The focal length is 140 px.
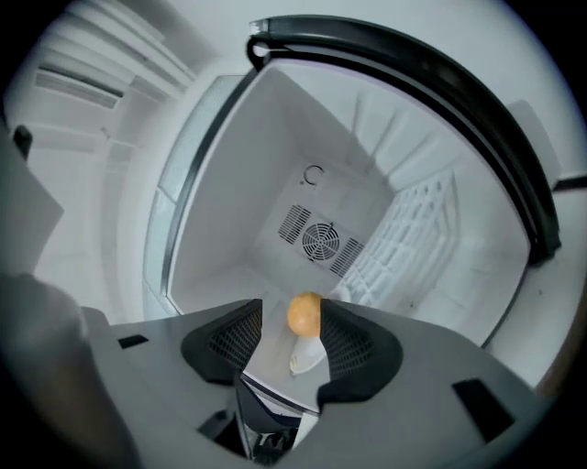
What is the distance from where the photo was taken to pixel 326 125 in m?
0.17

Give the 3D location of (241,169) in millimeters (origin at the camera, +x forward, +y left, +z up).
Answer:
(175, 71, 86)

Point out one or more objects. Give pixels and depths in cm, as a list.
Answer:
- fan vent [320,240]: 30.1 cm
- food [305,313]: 17.3 cm

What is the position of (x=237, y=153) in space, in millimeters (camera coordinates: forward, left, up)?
(151, 70, 98)

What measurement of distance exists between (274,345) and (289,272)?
6.53 inches

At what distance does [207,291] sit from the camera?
219 millimetres

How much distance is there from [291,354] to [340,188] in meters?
0.34

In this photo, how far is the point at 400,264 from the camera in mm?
130

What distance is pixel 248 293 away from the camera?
0.28 metres

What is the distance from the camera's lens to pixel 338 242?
0.29 meters

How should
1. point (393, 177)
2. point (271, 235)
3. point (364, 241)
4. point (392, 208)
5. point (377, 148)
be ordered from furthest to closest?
point (271, 235) → point (364, 241) → point (392, 208) → point (393, 177) → point (377, 148)

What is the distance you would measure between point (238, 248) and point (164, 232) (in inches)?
33.52

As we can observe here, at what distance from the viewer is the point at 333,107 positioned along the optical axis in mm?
134

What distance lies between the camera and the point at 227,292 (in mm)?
246

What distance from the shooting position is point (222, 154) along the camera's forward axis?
0.14 metres

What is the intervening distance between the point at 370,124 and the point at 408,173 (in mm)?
99

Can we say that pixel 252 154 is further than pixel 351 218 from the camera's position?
No

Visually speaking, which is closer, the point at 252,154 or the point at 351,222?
the point at 252,154
